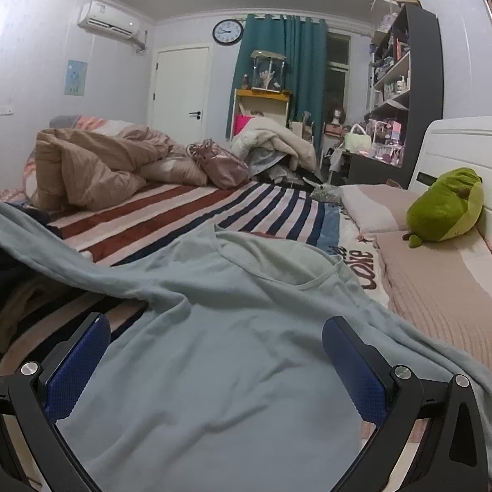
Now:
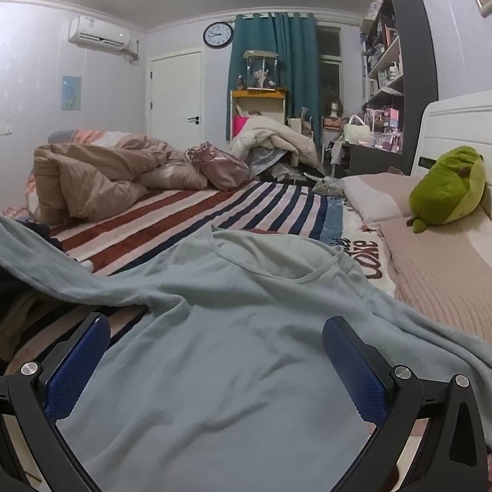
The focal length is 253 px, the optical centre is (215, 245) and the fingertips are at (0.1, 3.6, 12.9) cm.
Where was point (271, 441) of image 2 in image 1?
[271, 442]
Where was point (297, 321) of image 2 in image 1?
[297, 326]
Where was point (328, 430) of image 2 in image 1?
[325, 433]
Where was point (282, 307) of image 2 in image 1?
[282, 312]
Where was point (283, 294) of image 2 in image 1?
[283, 299]
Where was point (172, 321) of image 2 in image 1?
[174, 319]
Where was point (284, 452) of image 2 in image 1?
[284, 453]
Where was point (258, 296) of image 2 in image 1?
[259, 299]
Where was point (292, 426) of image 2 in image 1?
[292, 428]
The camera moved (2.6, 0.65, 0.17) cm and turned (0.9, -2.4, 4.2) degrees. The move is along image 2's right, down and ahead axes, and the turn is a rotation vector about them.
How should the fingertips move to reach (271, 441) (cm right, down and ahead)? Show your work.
Match in image 1: (271, 442)
Lens distortion: too large to triangulate
Depth by eye ≈ 18.8 cm
Right of the camera ≈ 5.5 cm
Down from the camera ≈ 19.2 cm
From the fingertips = (right, down, depth) - fingertips = (5.5, 19.2, 18.8) - (0.1, 3.6, 12.9) = (5.4, 15.6, 5.9) cm
Between the fingers? no
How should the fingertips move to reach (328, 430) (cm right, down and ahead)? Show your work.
Match in image 1: (325, 433)
Lens distortion: too large to triangulate
Depth by eye ≈ 18.8 cm
Right of the camera ≈ 11.5 cm
Down from the camera ≈ 18.9 cm
From the fingertips = (right, down, depth) - fingertips = (11.5, 18.9, 18.8) - (0.1, 3.6, 12.9) = (11.4, 15.3, 5.9) cm
Between the fingers? no
